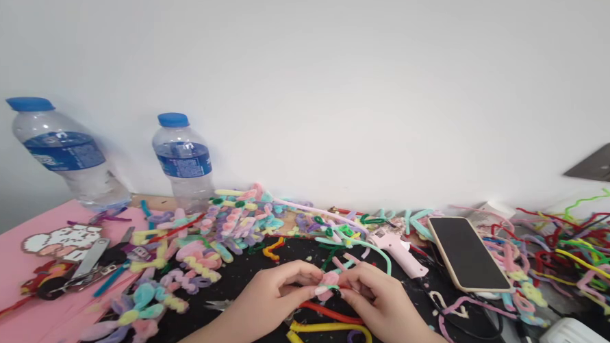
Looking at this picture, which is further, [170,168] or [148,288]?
[170,168]

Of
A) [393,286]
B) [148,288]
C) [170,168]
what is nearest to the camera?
[393,286]

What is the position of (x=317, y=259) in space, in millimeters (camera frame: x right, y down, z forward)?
(21, 191, 341)

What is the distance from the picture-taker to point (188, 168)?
327mm

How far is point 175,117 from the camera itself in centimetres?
29.8

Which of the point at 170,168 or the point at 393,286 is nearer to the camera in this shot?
the point at 393,286

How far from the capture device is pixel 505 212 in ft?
1.22

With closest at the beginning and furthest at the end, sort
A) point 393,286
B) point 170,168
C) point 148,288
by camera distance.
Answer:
point 393,286 → point 148,288 → point 170,168

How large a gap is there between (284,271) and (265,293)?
0.03 m

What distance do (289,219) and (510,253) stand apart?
40.3 centimetres

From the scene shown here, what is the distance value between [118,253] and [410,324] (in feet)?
1.27

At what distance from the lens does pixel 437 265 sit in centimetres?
32.8

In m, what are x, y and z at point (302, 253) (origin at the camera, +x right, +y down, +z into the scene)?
(-0.003, 0.180, 0.348)

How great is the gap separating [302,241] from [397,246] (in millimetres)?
164

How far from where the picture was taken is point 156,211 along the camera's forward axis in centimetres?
40.9

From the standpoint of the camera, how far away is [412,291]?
0.30 metres

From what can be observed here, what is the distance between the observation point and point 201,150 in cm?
34.8

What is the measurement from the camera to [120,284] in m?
0.29

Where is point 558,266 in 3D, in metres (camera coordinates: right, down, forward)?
(0.437, 0.219, 0.312)

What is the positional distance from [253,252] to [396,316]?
226 millimetres

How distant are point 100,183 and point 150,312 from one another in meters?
0.27

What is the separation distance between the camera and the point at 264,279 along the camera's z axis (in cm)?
23.3
